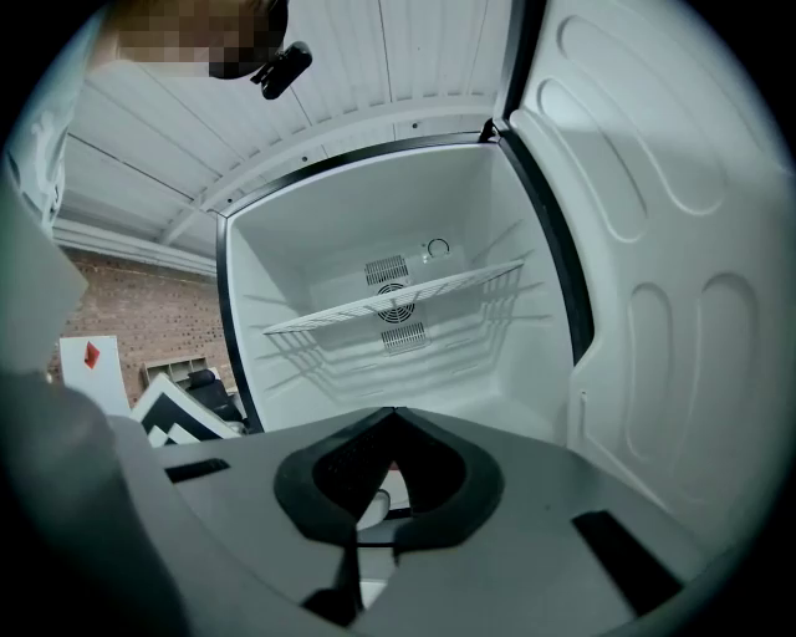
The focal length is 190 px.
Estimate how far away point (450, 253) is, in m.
0.387
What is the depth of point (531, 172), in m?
0.142
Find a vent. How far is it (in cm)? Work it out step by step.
Position in the image: (388, 269)
Edges: (366, 274), (406, 264)
Size in the image = √((406 - 366)² + (274 - 264)²) = 41 px
Physical size ≈ 8.7 cm
Distance from the camera = focal length · physical size / size in the image = 190 · 8.7 / 41 = 40.3 cm
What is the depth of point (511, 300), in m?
0.265
